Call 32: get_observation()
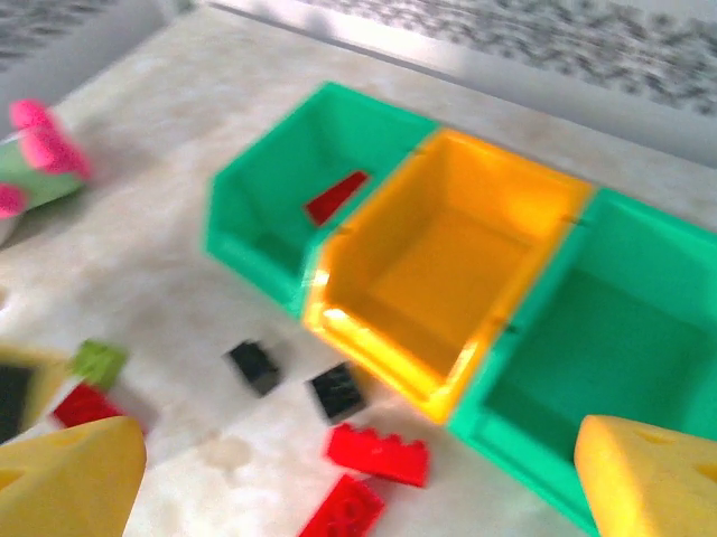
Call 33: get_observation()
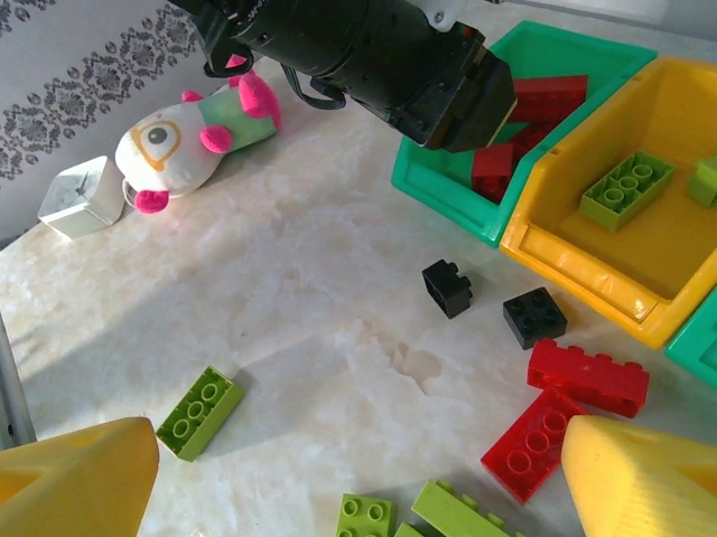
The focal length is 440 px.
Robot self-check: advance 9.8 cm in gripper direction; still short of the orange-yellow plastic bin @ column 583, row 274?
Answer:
yes
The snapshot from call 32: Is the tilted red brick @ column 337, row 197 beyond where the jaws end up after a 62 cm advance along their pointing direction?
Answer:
no
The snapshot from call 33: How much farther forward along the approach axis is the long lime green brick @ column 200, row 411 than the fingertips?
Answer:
I'd say 19.2 cm.
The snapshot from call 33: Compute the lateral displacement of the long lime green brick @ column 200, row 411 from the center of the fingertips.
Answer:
Around 12.3 cm to the left.
